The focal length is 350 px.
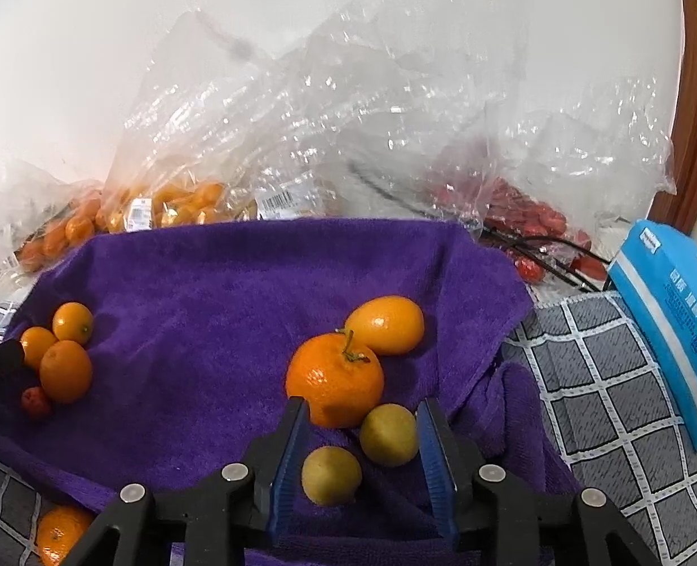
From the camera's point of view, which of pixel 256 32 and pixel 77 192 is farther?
pixel 77 192

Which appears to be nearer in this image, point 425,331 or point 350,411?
point 350,411

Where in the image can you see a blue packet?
[695,330]

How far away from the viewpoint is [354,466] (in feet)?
0.405

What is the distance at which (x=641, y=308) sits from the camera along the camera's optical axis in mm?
176

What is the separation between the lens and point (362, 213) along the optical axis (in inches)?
10.44

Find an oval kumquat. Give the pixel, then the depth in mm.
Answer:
(385, 325), 172 mm

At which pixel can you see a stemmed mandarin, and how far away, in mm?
(334, 381), 138 mm

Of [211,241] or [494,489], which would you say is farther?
[211,241]

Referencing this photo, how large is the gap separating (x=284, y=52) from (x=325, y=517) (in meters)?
0.384

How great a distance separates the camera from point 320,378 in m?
0.140

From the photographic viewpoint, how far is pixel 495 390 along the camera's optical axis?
5.28 inches

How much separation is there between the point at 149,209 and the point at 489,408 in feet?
1.096

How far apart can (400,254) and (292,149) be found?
0.119 m

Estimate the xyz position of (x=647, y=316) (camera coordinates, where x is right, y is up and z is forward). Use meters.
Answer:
(0.202, -0.016, 0.171)

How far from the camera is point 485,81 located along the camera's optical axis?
0.564 feet

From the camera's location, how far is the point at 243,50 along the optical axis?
0.250 m

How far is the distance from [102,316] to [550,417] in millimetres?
317

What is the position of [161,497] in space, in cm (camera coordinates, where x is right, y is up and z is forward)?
(-4.8, -5.1, 6.5)

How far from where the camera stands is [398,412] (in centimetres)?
13.4
